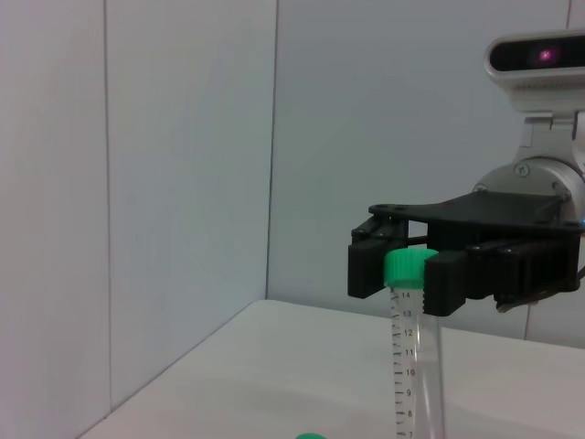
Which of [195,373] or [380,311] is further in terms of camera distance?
[380,311]

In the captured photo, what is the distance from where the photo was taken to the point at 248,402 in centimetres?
56.6

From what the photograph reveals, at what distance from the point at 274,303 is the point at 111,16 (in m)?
0.50

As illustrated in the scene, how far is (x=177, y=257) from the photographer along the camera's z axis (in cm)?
62.0

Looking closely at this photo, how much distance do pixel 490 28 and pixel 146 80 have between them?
0.46m

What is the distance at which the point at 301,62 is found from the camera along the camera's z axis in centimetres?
81.6

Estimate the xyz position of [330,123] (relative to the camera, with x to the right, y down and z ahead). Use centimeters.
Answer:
(6.5, -14.6, 81.7)

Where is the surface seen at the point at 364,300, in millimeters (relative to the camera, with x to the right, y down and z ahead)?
(118, 119, 843)

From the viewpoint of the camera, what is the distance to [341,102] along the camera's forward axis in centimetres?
80.7

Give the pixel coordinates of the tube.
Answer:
(412, 366)

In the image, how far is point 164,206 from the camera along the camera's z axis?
1.913 feet

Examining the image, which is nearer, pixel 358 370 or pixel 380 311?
pixel 358 370

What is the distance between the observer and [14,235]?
403 millimetres

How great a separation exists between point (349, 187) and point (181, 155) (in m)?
0.30

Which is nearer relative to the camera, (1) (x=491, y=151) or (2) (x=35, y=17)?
(2) (x=35, y=17)

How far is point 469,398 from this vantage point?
1.968ft

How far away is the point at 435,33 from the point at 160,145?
0.42 metres

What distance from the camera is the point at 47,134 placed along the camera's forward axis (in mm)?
422
